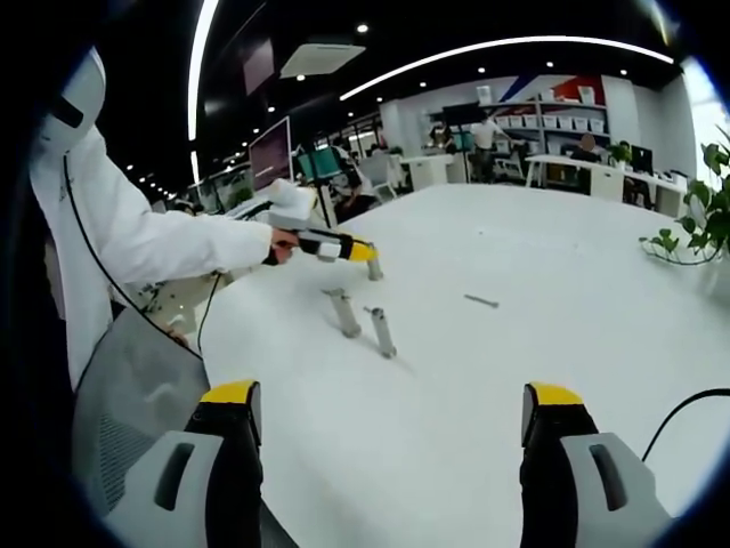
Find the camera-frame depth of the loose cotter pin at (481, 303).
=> 30.7 cm
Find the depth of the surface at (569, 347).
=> 20.0 cm
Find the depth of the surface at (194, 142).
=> 316.2 cm
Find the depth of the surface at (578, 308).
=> 24.0 cm
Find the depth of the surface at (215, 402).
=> 10.1 cm
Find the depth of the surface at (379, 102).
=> 495.5 cm
